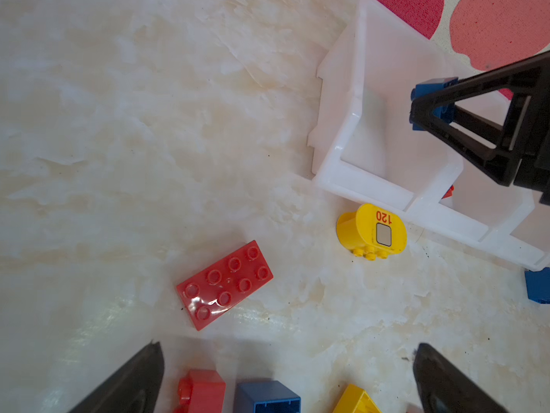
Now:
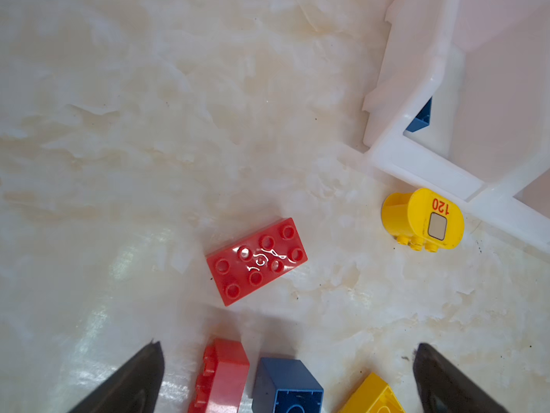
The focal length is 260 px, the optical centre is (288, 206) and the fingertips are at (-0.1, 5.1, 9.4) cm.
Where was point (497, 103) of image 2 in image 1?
[412, 131]
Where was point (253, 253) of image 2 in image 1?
[221, 275]
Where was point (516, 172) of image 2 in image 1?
[435, 181]
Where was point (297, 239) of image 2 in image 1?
[261, 258]
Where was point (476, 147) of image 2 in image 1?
[404, 166]
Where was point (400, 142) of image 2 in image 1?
[339, 167]
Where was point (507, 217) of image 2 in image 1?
[440, 221]
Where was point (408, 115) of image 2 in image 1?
[340, 144]
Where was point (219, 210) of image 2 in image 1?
[186, 241]
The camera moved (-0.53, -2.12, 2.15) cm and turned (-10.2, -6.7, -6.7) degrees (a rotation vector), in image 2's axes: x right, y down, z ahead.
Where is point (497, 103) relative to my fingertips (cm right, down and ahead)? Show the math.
Match in image 1: (412, 131)
Lens distortion: small, but non-square pixels can throw off triangulation
Depth ≈ 23.0 cm
Right of the camera ≈ 18.6 cm
Down from the camera ≈ -8.5 cm
Offset = (right, down, depth) − fingertips = (18.6, -8.5, 23.0) − (-0.1, 5.1, 9.4) = (18.7, -13.6, 13.6) cm
Between the fingers? no
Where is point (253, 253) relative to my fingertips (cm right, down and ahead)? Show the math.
Match in image 1: (221, 275)
Lens distortion: small
Without the rotation = (221, 275) rotated by (10.2, 6.7, 6.7) degrees = (249, 220)
Parallax in y = 220 − 253 = -33 px
Pixels from centre = 220 − 206 = 14 px
Depth = (focal length × move down − pixels from centre × move ahead) ÷ parallax = (260 × (-2.12) − 14 × 2.15) ÷ (-33) = (-551.2 − 30.1) ÷ (-33) = -581.3 ÷ (-33) = 17.6 cm
Right of the camera ≈ -2.3 cm
Down from the camera ≈ 2.9 cm
Offset = (right, down, depth) − fingertips = (-2.3, 2.9, 17.6) − (-0.1, 5.1, 9.4) = (-2.2, -2.2, 8.2) cm
Between the fingers? no
